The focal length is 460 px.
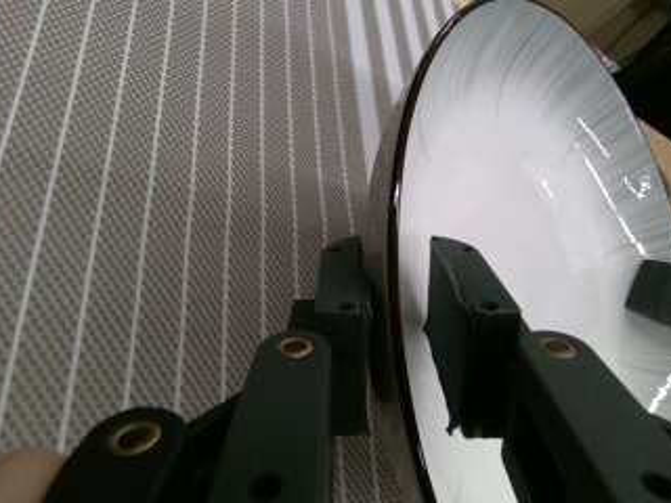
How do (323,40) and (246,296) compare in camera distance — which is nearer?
(246,296)

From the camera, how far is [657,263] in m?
0.182

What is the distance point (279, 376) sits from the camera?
2.56 inches

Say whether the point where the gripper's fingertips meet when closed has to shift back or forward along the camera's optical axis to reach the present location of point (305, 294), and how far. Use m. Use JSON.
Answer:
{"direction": "forward", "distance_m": 0.049}

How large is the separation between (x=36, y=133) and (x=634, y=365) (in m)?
0.228

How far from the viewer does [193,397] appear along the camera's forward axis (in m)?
0.129

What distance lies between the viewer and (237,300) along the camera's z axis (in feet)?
0.484

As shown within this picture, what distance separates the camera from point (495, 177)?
17.8 cm

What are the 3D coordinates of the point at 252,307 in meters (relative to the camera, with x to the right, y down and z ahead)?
(-0.027, 0.018, 0.149)

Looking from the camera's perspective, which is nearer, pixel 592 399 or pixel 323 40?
pixel 592 399

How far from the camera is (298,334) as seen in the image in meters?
0.074

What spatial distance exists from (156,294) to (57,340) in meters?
0.027

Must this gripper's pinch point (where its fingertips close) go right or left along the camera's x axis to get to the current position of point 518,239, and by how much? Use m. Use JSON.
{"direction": "right", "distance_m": 0.057}

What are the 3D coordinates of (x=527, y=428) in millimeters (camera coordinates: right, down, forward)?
(30, 27, 69)

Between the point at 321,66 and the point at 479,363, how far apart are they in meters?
0.182

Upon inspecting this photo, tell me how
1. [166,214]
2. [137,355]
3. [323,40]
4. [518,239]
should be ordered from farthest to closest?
[323,40], [518,239], [166,214], [137,355]

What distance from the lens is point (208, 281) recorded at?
14.5cm

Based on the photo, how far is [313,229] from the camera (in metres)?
0.176

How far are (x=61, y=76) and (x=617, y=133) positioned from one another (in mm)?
216

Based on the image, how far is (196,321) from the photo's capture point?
138 mm

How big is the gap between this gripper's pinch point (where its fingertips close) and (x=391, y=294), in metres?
0.032

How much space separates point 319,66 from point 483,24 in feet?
0.271

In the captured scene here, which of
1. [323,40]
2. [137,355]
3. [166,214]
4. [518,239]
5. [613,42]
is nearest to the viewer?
[137,355]

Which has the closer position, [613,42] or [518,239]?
[518,239]

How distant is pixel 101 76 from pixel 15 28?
2.6 cm

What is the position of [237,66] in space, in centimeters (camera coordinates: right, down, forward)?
(-4.0, -7.6, 18.9)

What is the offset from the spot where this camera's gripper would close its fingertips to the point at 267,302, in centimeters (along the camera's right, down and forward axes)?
(-3.7, 1.0, 4.0)
